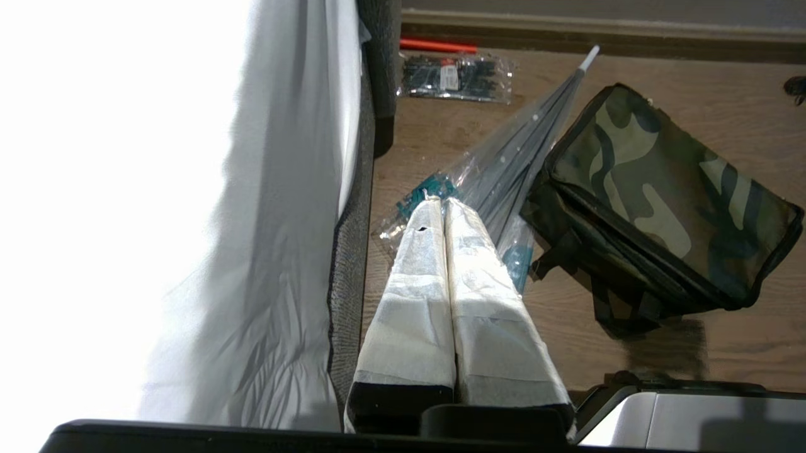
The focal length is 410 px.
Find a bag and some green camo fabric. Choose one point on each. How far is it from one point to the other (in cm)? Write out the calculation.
Bag: pixel (650, 218), depth ≈ 55.7 cm
Green camo fabric: pixel (645, 170), depth ≈ 57.5 cm
Difference across the image ≈ 6.8 cm
Depth difference = 57.5 - 55.7 = 1.8 cm
Straight-line distance = sqrt(difference across the image^2 + depth difference^2) = sqrt(6.8^2 + 1.8^2) = 7.0 cm
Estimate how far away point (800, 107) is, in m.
0.791
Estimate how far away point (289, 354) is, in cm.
23.8
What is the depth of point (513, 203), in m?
0.723
